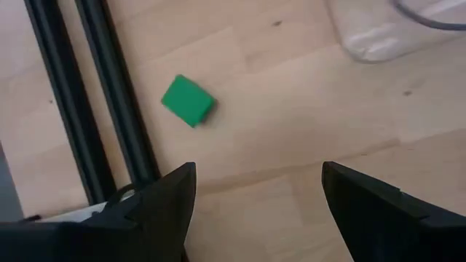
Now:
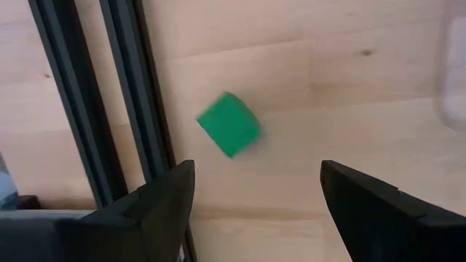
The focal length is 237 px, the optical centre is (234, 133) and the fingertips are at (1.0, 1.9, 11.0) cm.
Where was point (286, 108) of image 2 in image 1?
[230, 80]
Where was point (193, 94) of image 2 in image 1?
[158, 87]
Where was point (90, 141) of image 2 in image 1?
[83, 146]
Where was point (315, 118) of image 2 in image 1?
[254, 82]
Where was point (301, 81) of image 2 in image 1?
[235, 57]
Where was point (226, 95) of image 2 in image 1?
[180, 77]
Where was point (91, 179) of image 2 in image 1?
[84, 183]
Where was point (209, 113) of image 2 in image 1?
[168, 92]
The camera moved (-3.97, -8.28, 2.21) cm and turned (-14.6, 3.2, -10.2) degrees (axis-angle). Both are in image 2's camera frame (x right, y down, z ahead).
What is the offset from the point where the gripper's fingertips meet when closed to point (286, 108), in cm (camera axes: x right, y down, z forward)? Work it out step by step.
Match in image 1: (230, 80)
Lens distortion: small
With the camera's turn undone = (230, 80) rotated by (14.6, -3.2, 10.2) degrees = (232, 10)
Parallax in y = 10 - 108 = -98 px
Pixels from centre = 10 - 133 = -123 px
Depth = (focal length * move down - pixels from centre * move ahead) / parallax = (237 * (-8.28) - (-123) * 2.21) / (-98) = (-1962.36 - (-271.83)) / (-98) = -1690.53 / (-98) = 17.3 cm
Right of the camera = (x - centre x) * depth / focal length = (286 - 234) * 17.3 / 237 = 3.8 cm
Down from the camera = (y - centre y) * depth / focal length = (108 - 133) * 17.3 / 237 = -1.8 cm
From the fingertips = (right, down, depth) - fingertips = (3.8, -1.8, 17.3) - (1.0, 1.9, 11.0) = (2.8, -3.7, 6.3) cm
Would the fingertips close on that exact spot? no
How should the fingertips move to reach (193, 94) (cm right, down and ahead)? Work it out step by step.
Match in image 1: (158, 87)
Lens distortion: small
With the camera's turn undone = (158, 87) rotated by (14.6, -3.2, 10.2) degrees = (151, 2)
Parallax in y = 2 - 94 = -92 px
Pixels from centre = 2 - 133 = -131 px
Depth = (focal length * move down - pixels from centre * move ahead) / parallax = (237 * (-8.28) - (-131) * 2.21) / (-92) = (-1962.36 - (-289.51)) / (-92) = -1672.85 / (-92) = 18.2 cm
Right of the camera = (x - centre x) * depth / focal length = (193 - 234) * 18.2 / 237 = -3.1 cm
Down from the camera = (y - centre y) * depth / focal length = (94 - 133) * 18.2 / 237 = -3.0 cm
From the fingertips = (right, down, depth) - fingertips = (-3.1, -3.0, 18.2) - (1.0, 1.9, 11.0) = (-4.1, -4.9, 7.2) cm
Would the fingertips close on that exact spot? no
